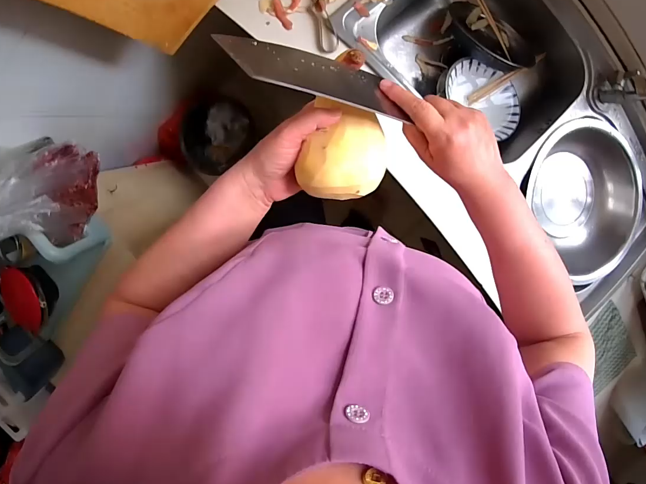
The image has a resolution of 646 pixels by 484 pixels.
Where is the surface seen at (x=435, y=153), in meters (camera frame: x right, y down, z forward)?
(0.107, -0.083, 0.322)

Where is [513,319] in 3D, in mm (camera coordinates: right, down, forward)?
(204, 80, 338)

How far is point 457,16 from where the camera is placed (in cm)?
58.8

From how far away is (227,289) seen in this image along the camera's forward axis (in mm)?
245

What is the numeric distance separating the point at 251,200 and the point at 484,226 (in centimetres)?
23.7

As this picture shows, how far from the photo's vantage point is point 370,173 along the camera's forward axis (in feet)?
1.074

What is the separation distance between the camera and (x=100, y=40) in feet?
1.642

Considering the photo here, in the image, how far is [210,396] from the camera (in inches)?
7.17

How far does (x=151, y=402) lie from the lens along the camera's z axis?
0.168m

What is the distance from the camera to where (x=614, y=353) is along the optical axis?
61.7 cm

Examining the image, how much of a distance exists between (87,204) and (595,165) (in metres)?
1.027

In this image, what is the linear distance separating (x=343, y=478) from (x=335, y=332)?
0.326ft

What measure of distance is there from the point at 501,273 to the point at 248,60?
1.027 ft

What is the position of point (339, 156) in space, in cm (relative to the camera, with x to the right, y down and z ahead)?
(1.5, -7.4, 30.8)

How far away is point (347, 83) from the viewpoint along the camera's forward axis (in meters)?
0.292

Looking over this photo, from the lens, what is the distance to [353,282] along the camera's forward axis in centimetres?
26.5

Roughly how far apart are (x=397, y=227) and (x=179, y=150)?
30.83 inches

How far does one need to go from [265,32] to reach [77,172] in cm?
39.0
